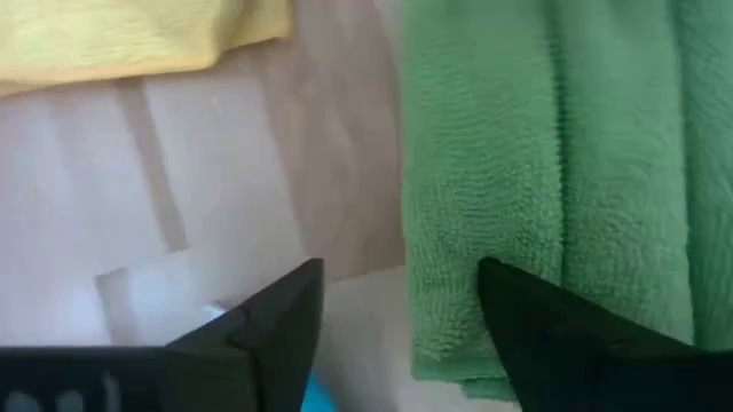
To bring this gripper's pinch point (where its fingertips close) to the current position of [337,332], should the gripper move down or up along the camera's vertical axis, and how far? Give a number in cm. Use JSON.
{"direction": "down", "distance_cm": 2.2}

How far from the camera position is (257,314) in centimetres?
7.0

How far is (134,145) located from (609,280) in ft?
0.524

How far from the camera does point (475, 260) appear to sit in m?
0.106

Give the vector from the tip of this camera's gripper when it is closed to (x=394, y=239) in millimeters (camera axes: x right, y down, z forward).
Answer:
(-1, -8, 9)

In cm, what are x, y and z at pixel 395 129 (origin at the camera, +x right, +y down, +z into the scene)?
(0.9, -2.5, 11.8)

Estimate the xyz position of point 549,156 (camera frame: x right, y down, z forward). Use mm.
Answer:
(50, -14, 101)

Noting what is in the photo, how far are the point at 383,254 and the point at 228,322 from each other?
0.199 ft

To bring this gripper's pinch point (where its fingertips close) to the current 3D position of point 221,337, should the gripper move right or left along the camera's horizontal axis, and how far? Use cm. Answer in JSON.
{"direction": "left", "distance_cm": 3.4}

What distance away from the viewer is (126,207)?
136mm

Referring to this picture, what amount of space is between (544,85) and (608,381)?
0.076 meters

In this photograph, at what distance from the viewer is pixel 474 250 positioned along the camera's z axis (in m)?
0.106

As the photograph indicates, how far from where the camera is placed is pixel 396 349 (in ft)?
0.387

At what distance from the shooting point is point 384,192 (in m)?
0.119

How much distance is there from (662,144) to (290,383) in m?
0.108

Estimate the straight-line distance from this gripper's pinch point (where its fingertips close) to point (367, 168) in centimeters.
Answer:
3.4

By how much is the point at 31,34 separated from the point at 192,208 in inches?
3.48

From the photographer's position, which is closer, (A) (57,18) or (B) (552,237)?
(B) (552,237)

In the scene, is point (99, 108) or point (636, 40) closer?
point (636, 40)

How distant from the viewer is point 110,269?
137 mm

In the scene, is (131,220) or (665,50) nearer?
(665,50)

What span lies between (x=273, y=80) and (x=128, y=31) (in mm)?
55

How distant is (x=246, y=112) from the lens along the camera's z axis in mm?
127

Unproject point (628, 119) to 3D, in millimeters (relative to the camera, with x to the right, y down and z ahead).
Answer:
(69, -23, 97)

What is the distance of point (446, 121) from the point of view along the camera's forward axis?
0.107 m
